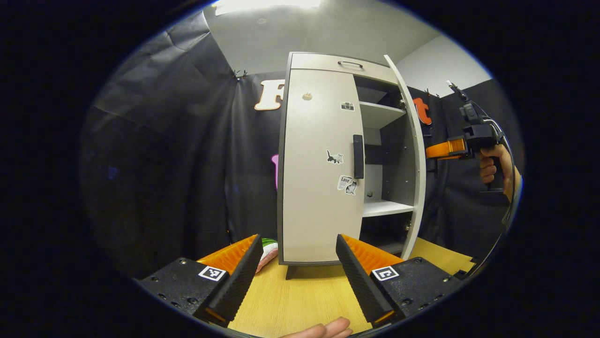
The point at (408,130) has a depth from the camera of 477 millimeters.
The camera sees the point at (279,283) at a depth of 442 millimeters.
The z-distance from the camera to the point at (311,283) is 439 millimeters.
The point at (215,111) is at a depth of 695 millimeters.
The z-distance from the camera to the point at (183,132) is 467 millimeters.
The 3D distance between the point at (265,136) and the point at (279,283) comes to 876 millimeters.
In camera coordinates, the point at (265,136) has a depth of 874 millimeters.
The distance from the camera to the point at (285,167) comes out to 439 millimeters.
